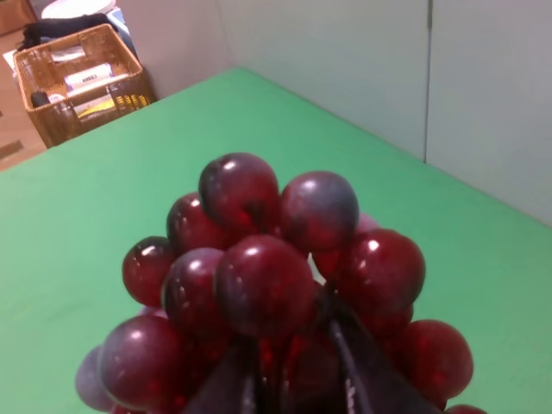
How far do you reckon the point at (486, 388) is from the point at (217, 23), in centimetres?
69.1 centimeters
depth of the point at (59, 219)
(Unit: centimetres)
60.8 centimeters
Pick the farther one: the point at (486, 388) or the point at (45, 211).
the point at (45, 211)
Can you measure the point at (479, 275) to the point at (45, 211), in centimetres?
48.5 centimeters
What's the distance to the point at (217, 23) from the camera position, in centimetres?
85.6 centimeters
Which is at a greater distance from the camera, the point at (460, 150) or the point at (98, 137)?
the point at (98, 137)
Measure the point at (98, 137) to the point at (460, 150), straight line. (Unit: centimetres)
49.3 centimeters
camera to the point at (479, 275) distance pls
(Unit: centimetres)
45.6 centimeters
